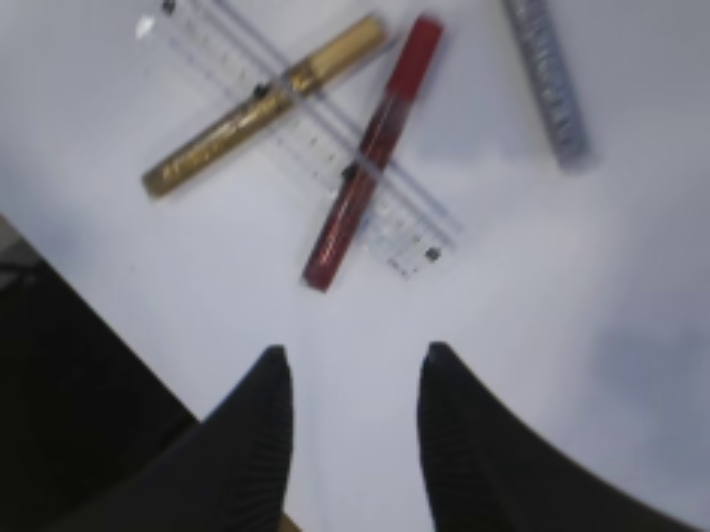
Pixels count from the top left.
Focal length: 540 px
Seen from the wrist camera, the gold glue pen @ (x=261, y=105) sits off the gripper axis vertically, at 32 millimeters up.
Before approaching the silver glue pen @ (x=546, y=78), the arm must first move 79 millimeters to the right and 44 millimeters up.
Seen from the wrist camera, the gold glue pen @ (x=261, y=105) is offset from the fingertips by 35 millimeters to the left.
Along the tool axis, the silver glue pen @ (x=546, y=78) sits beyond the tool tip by 121 millimeters.
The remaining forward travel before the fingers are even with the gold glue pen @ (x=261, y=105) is 133 millimeters.
